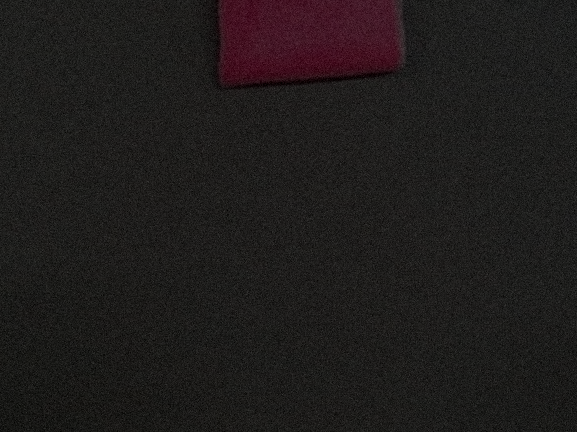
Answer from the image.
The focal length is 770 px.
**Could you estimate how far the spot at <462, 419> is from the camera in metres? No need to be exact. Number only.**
0.57

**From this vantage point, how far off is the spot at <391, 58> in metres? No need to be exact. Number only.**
0.51

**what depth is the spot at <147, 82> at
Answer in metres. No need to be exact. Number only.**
0.52

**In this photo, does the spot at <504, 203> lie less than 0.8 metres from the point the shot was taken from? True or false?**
true

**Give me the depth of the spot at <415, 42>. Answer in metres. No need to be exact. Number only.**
0.52

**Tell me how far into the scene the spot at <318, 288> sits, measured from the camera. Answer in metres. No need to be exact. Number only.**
0.55

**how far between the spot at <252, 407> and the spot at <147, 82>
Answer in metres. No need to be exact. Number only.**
0.25

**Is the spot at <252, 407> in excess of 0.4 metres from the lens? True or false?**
true

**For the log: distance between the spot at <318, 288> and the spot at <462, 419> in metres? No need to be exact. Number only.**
0.15

